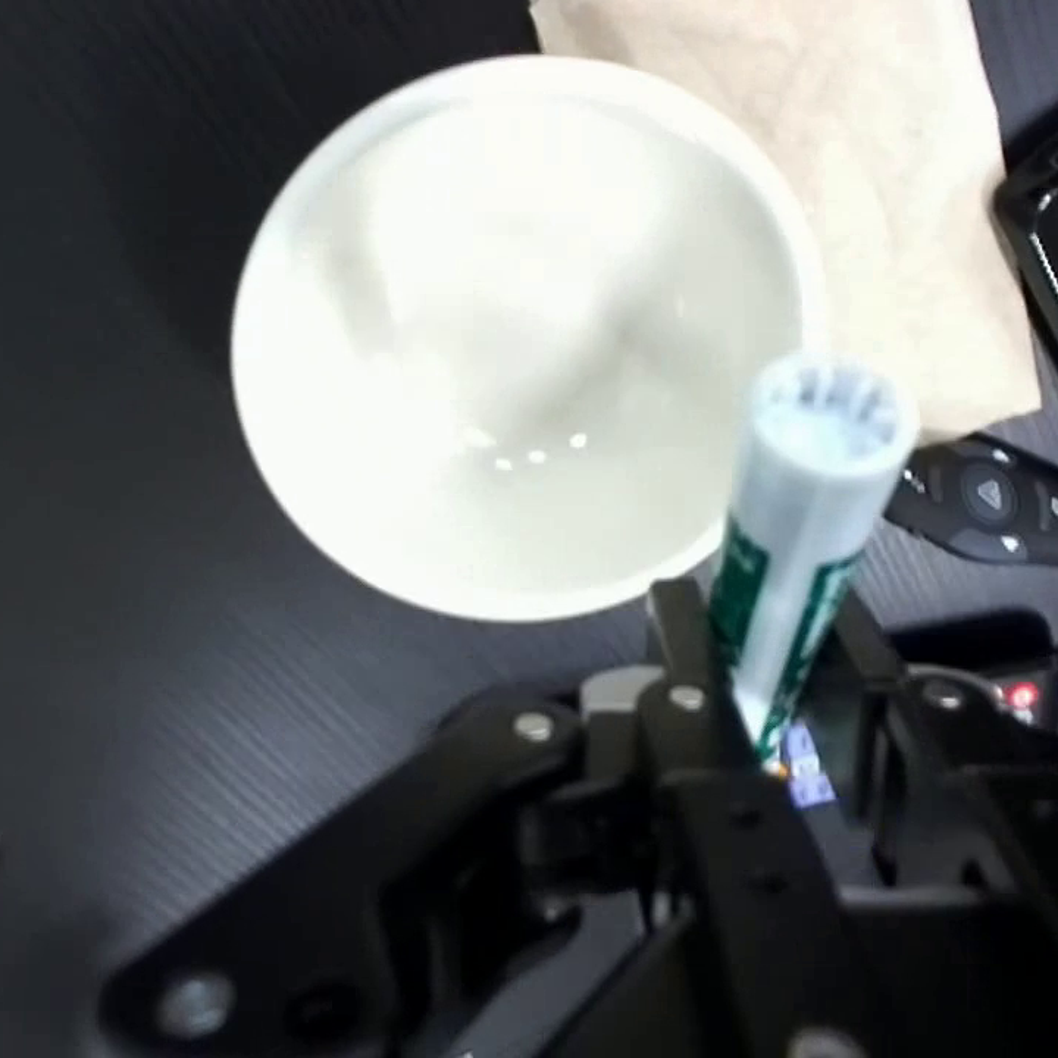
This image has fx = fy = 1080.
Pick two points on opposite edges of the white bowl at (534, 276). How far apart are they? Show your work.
Physical size ≈ 13.0 cm
Edge pixels: (382, 589), (650, 76)
Size in the image = √((650 - 382)² + (589 - 76)²) = 579 px
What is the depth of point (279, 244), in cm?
21.9
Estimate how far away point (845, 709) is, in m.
0.145
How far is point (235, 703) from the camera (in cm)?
34.7
